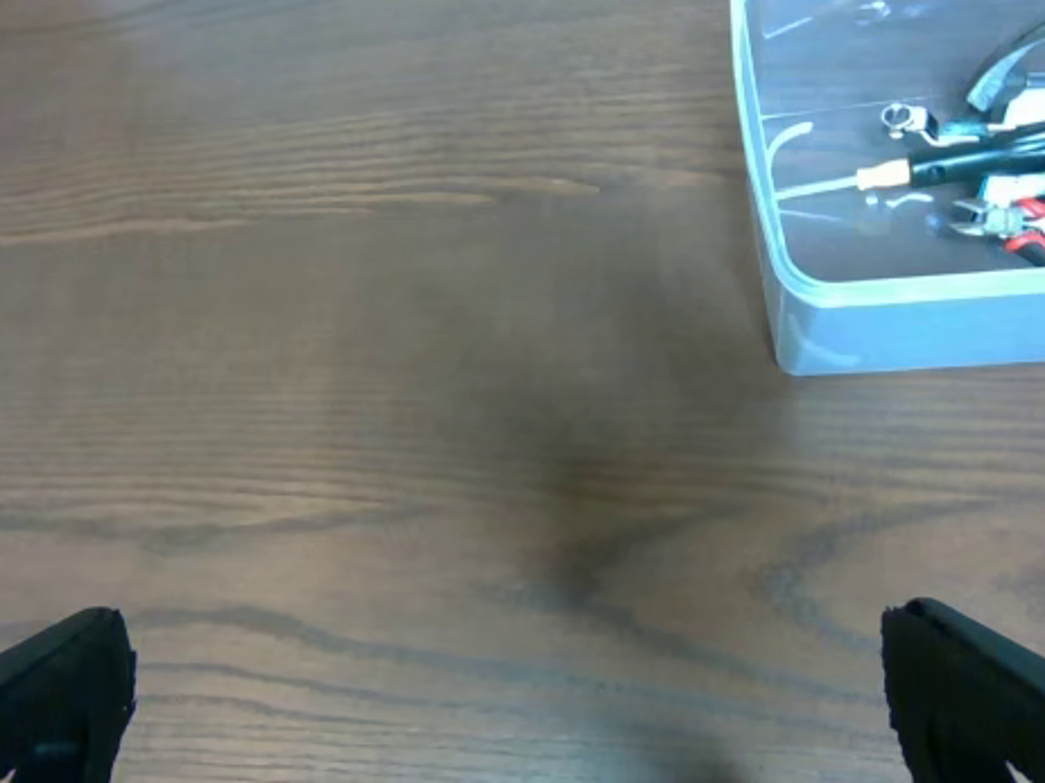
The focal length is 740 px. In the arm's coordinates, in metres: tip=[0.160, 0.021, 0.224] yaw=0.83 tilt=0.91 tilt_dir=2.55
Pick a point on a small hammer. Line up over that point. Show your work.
Small hammer: pixel (1009, 59)
Where the gripper would land: (630, 698)
Offset right in the image ≈ 0.192 m
Offset up in the image ≈ 0.272 m
Image right, in the arm's axes = (cos(yaw), sin(yaw)) = (cos(0.83), sin(0.83)) = (0.675, 0.738)
Image up, in the arm's axes = (-sin(yaw), cos(yaw)) = (-0.738, 0.675)
Move = offset right × image right + offset up × image up = 0.192 × (0.675, 0.738) + 0.272 × (-0.738, 0.675) = (-0.071, 0.325) m
New position = tip + move = (0.160, 0.021) + (-0.071, 0.325) = (0.089, 0.346) m
Distance to move = √((-0.071)² + 0.325²) = 0.333 m
Lined up before the move (within 0.02 m)? 0.333 ≥ 0.02, so no
